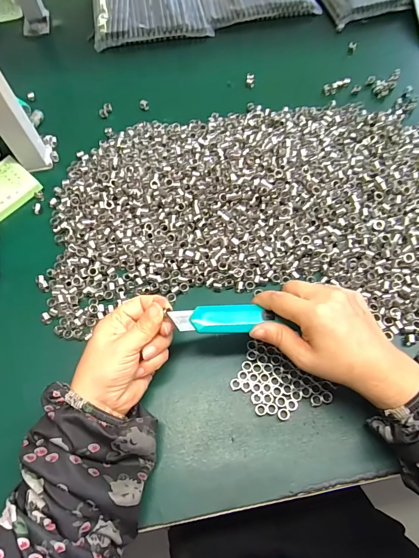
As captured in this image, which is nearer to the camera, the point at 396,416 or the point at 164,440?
the point at 396,416

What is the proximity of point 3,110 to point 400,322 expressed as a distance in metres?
0.48

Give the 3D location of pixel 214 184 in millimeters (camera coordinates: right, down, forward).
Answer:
(6, -105, 410)

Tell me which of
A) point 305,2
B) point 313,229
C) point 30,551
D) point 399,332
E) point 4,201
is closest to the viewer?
point 30,551

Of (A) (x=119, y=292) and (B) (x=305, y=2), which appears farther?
(B) (x=305, y=2)

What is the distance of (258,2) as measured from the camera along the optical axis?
2.014 ft

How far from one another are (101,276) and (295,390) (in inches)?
9.43

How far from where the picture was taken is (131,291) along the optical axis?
0.38m

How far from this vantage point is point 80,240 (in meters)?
0.41

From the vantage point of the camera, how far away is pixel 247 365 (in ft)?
1.08

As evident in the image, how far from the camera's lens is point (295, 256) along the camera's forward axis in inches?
14.92

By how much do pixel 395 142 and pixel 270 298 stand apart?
0.992 ft

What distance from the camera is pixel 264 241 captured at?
1.273 ft

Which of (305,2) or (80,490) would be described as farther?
(305,2)

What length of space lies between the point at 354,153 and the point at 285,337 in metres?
0.29

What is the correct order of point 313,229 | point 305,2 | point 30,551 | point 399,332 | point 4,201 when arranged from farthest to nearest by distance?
point 305,2
point 4,201
point 313,229
point 399,332
point 30,551

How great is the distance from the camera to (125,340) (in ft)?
0.92

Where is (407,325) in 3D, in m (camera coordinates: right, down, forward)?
(0.200, 0.048, 0.336)

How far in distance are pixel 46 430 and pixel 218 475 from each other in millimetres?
149

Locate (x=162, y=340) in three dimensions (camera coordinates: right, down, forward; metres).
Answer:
(-0.041, 0.055, 0.298)

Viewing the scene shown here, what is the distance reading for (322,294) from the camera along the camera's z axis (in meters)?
0.27

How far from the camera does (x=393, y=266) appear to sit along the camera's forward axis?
35.9 cm

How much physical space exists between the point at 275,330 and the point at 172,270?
148mm
